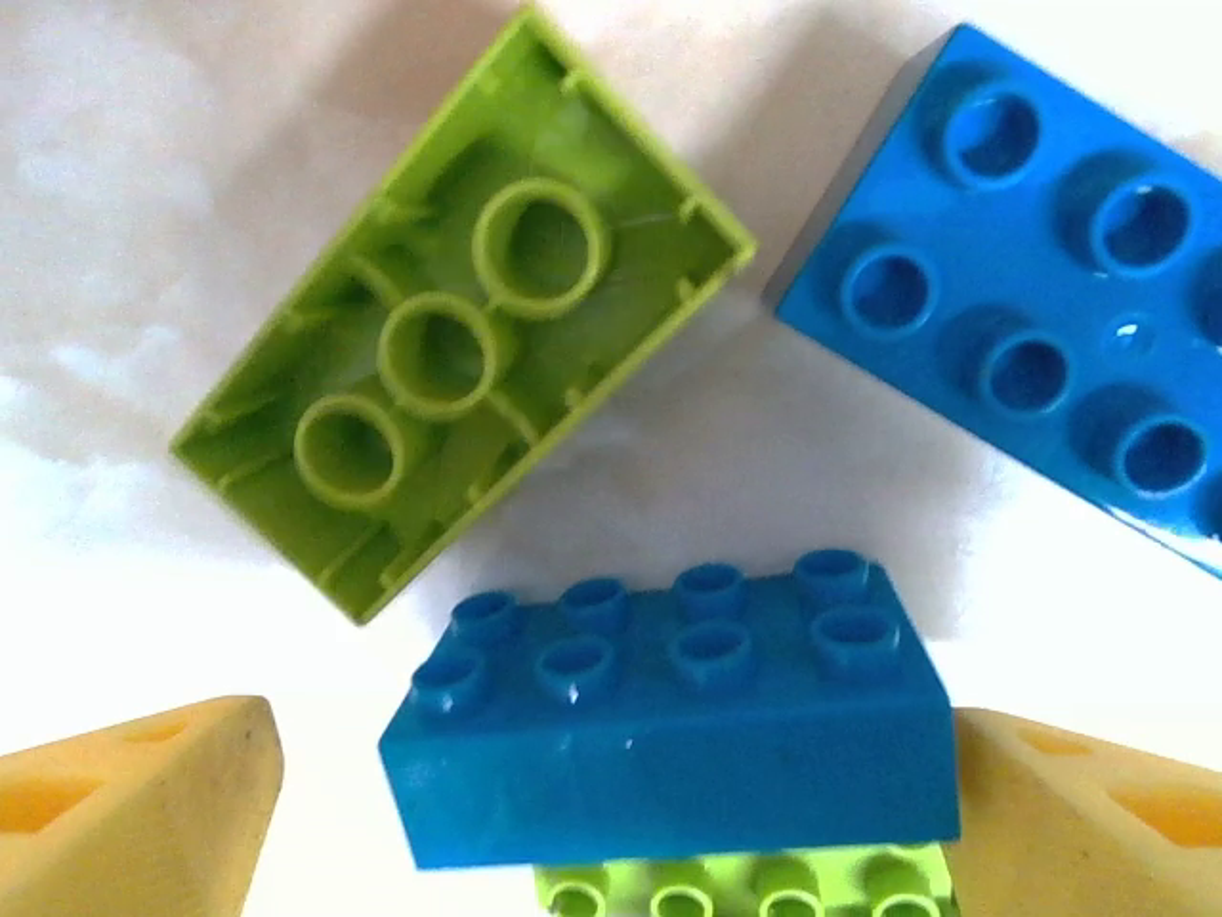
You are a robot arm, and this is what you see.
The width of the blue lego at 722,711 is 0.035 metres.
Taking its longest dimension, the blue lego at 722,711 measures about 0.061 metres.
